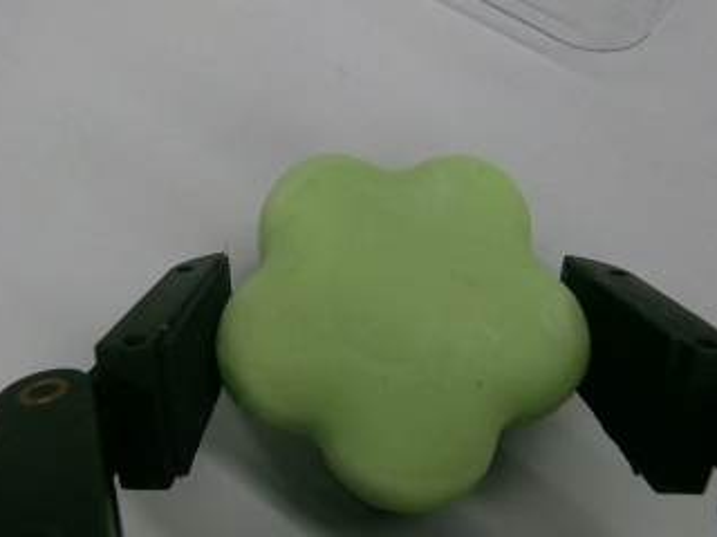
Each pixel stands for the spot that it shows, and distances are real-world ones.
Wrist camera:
Between point (23, 262) and point (43, 50), the distance is 0.06m.
Point (276, 175) is at a depth of 0.12m.
Straight-line distance, point (662, 204) to point (238, 509): 0.13m.
Along the optical axis, point (238, 509) lies beyond the green flower-shaped soap at pixel (404, 336) by 0.03m.
From where the picture was taken, point (662, 204) is about 0.13m away.
